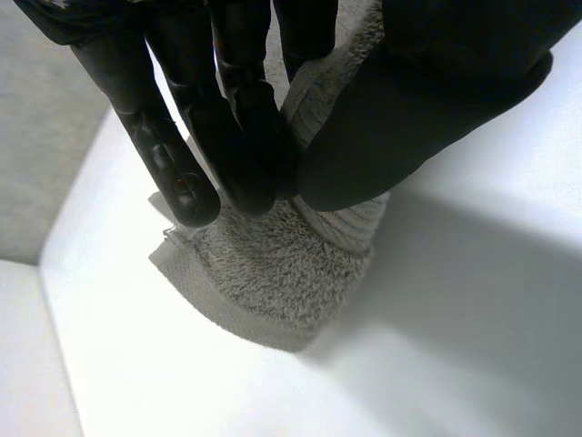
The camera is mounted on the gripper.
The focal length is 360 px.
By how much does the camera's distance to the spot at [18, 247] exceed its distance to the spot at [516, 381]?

0.528 m

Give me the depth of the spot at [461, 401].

0.164 m

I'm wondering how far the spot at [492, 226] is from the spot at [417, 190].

0.045 m

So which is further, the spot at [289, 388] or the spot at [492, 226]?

The spot at [289, 388]

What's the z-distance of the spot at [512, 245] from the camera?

0.170 m

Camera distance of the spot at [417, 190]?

0.207 m

